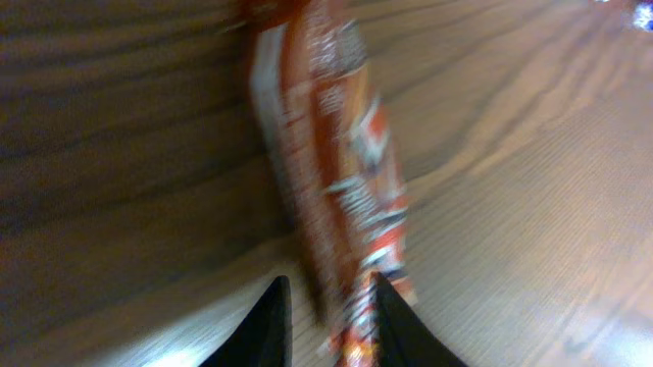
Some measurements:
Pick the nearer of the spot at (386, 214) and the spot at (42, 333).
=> The spot at (42, 333).
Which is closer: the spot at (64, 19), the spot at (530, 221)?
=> The spot at (64, 19).
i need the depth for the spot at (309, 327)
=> 121 mm.
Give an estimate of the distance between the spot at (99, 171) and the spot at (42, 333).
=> 41 mm.
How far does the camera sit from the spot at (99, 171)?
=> 80 mm.
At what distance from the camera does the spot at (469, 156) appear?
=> 161 mm.
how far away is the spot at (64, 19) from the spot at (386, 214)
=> 106 mm.
